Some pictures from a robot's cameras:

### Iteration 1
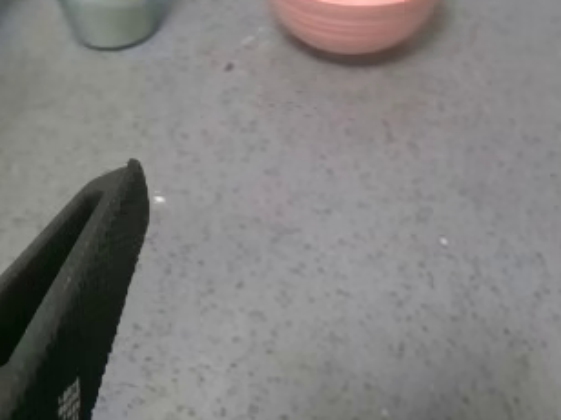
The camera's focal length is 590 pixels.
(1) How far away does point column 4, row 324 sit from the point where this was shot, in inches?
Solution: It's roughly 3.4in from the lens.

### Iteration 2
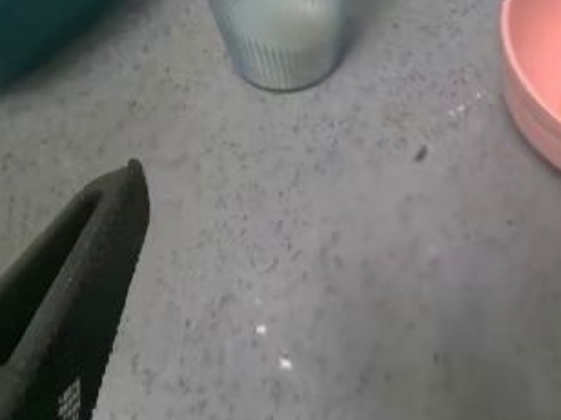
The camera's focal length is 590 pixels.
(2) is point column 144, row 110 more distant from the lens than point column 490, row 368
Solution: yep
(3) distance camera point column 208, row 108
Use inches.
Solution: Maybe 14.2in.
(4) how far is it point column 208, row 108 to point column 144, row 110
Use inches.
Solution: roughly 1.5in
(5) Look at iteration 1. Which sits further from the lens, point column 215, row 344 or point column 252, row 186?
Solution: point column 252, row 186
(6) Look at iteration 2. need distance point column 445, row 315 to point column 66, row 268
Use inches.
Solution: It comes to 9.1in.
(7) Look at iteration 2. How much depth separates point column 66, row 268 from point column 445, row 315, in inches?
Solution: The gap is 7.7in.
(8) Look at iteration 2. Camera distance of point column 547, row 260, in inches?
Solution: About 11.6in from the camera.
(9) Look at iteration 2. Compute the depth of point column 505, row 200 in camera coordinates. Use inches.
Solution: That's 12.3in.
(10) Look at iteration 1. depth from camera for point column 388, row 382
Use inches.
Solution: Maybe 12.0in.
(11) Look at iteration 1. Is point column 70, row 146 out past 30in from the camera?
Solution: nope
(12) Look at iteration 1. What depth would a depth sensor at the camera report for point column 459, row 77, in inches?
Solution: It's roughly 17.9in from the lens.
